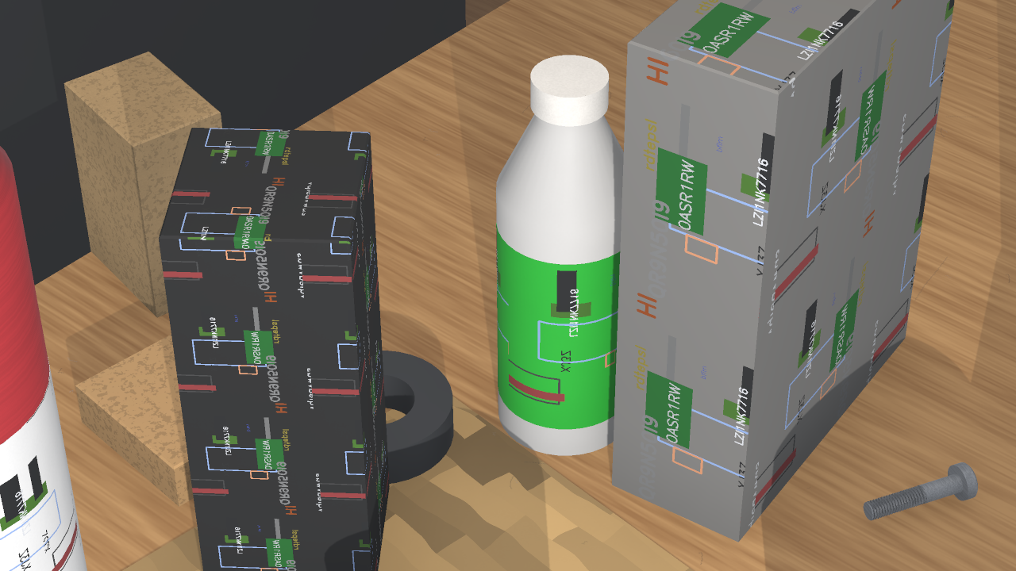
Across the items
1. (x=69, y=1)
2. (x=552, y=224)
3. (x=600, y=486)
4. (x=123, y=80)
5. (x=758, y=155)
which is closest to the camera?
(x=758, y=155)

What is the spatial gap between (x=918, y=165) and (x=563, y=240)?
0.531ft

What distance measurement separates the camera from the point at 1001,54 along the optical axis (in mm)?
1137

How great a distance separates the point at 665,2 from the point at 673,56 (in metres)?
0.452

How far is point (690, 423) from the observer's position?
0.830 m

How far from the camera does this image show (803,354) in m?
0.837

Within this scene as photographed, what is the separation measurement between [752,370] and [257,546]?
0.653 feet

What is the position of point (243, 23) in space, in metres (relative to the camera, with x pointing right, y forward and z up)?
(-0.174, 1.396, 0.173)

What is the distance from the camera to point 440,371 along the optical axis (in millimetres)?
904

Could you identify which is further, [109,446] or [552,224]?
[109,446]

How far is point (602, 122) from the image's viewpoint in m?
0.817

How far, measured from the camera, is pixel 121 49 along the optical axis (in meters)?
1.319

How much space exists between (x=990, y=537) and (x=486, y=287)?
0.261 meters

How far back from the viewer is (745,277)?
30.35 inches

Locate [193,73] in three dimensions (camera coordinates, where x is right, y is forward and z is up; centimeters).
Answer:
(-20.5, 137.8, 13.8)

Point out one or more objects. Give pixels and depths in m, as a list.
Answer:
- bolt (926, 492): 0.858 m

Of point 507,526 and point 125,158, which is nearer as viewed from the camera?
point 507,526

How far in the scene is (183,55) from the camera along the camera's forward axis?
1.365 m
